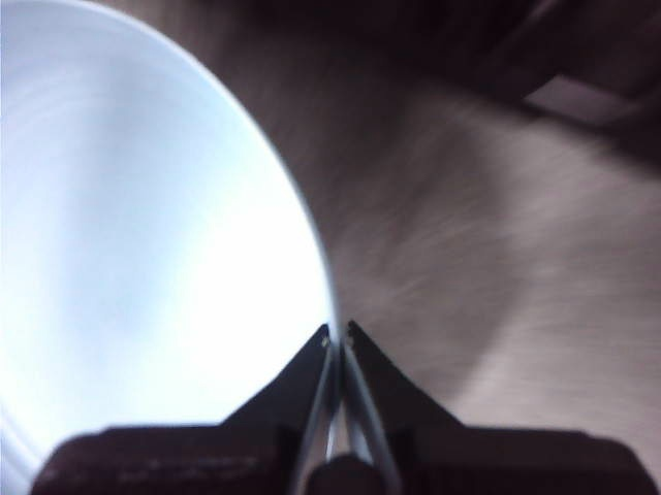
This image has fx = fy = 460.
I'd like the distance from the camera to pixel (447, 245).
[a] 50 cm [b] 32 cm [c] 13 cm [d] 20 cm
d
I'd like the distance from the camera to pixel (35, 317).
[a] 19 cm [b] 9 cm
a
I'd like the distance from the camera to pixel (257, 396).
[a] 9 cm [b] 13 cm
a
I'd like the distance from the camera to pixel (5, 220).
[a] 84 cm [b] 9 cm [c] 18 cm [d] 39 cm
c
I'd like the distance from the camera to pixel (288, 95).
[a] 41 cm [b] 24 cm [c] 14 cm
b
